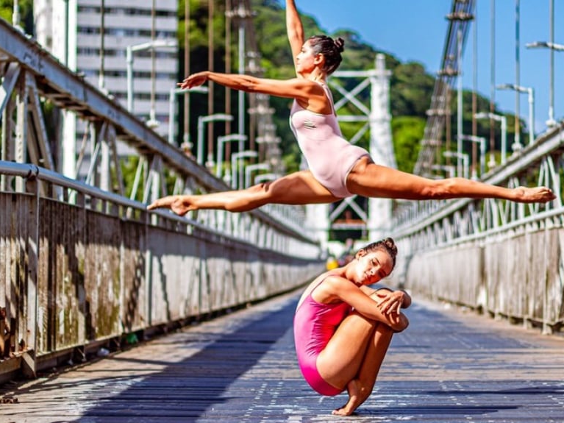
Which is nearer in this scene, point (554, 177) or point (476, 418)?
point (476, 418)

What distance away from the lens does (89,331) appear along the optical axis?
13107 mm

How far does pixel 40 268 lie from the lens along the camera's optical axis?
11.1m

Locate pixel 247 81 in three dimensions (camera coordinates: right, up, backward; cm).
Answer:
(-19, 73, -780)

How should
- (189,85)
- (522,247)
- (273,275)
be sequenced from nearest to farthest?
(189,85) < (522,247) < (273,275)

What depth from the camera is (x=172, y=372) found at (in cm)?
1152

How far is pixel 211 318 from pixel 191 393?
1671cm

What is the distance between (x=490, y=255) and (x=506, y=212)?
12.9 feet

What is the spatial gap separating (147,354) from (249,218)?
41.4m

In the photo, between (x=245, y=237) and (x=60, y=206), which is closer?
(x=60, y=206)

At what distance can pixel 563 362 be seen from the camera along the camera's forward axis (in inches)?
502

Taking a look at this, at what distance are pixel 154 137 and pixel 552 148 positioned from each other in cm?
678

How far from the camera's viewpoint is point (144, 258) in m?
17.0

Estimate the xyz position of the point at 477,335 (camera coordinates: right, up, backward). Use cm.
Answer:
(264, -167, -1884)

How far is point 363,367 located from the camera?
26.5 ft

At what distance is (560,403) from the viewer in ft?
28.5

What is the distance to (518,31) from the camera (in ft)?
137

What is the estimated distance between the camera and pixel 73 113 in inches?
735

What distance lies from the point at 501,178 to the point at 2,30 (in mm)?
20156

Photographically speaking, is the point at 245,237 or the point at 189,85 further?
the point at 245,237

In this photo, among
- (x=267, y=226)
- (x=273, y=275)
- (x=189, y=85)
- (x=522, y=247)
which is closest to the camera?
(x=189, y=85)

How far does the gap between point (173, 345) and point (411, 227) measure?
196ft

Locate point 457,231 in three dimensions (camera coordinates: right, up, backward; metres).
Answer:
(7.40, -0.84, -58.67)
